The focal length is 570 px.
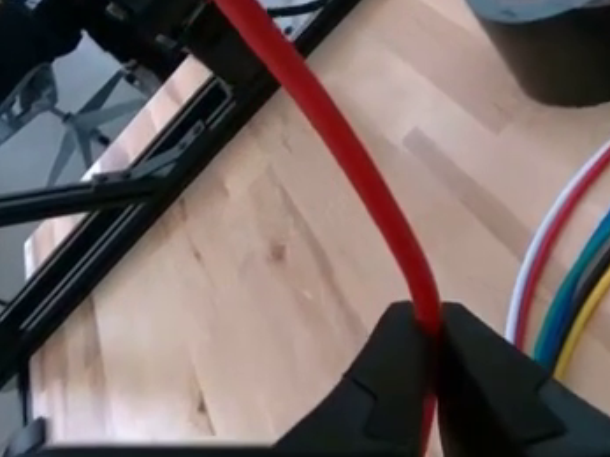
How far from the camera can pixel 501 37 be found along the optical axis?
283mm

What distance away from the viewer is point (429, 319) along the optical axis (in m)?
0.093

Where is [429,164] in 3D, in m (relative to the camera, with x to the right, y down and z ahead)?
(0.081, -0.041, 0.359)

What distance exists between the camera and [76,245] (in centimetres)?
58.6

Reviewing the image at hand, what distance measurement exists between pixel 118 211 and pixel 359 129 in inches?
10.41

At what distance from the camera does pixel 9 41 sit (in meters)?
2.040

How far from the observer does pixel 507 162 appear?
32.0cm

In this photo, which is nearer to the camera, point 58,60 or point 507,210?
point 507,210

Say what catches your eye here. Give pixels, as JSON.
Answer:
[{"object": "red cord", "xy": [343, 145]}]

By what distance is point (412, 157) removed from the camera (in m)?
0.371

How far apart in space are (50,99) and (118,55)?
302mm

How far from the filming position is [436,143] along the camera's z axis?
1.187 ft

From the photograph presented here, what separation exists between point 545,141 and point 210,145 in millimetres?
310

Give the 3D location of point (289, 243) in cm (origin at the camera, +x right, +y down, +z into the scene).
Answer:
(-1.0, 1.1, 41.6)

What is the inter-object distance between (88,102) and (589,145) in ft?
8.535

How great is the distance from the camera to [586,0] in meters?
0.238

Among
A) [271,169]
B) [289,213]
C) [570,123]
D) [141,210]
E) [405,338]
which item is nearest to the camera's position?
[405,338]

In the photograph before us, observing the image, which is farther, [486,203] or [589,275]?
[486,203]
